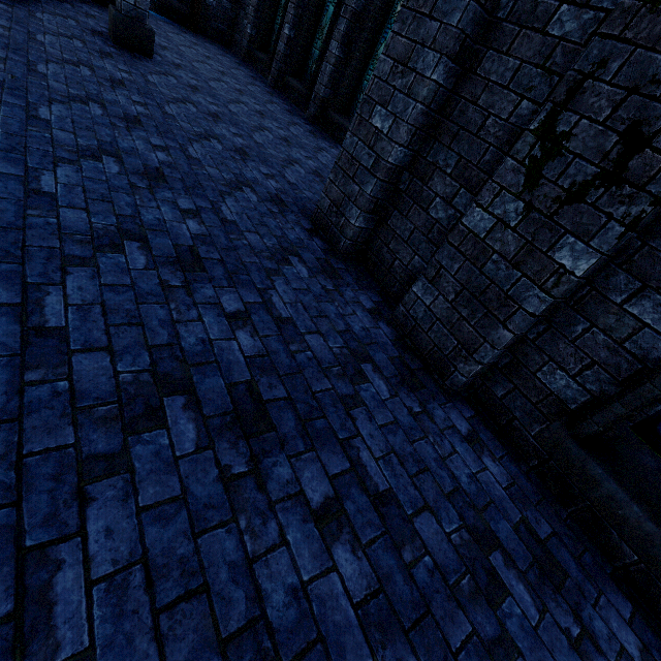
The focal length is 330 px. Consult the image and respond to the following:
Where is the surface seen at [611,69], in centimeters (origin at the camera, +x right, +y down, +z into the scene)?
(170, -157, 199)

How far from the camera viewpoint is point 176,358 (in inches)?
80.1

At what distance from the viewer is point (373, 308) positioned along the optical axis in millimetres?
3514

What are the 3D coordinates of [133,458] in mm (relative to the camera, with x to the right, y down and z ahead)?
(-926, 600, 1555)

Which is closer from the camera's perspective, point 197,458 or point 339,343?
point 197,458

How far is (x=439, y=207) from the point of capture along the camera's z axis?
3.27 m

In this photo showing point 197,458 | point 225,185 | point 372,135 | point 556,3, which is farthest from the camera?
point 225,185

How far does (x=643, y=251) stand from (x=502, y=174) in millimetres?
1058

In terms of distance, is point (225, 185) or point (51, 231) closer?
point (51, 231)

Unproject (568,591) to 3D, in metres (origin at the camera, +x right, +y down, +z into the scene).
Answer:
(1.48, 1.62, 2.05)

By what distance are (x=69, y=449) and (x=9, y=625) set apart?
60 cm

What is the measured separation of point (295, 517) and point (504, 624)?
1.25 metres

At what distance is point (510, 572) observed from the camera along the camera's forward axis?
1975 mm

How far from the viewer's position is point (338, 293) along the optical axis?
3416mm

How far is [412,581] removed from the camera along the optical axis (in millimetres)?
1695

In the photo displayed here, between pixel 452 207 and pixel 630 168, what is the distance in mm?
1363

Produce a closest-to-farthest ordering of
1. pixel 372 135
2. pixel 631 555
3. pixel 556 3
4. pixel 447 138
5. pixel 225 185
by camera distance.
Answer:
1. pixel 631 555
2. pixel 556 3
3. pixel 447 138
4. pixel 372 135
5. pixel 225 185

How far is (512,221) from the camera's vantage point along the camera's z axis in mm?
2477

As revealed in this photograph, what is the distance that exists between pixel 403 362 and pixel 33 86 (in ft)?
17.0

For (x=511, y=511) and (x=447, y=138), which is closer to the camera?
(x=511, y=511)

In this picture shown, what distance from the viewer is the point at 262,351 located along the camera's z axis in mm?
2389

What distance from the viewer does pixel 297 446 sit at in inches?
77.4

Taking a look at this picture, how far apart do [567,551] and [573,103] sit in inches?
118
